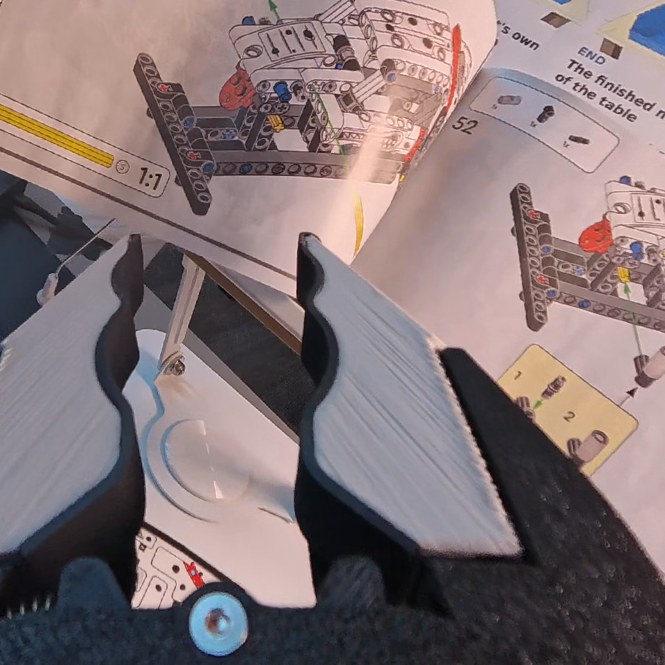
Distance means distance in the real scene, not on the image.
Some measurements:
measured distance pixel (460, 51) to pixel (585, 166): 3 inches
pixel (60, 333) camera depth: 3 inches
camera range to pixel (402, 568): 3 inches
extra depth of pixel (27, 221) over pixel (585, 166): 8 inches
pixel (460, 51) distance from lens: 7 inches
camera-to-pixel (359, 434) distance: 3 inches
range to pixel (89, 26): 5 inches
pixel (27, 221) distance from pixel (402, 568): 19 inches
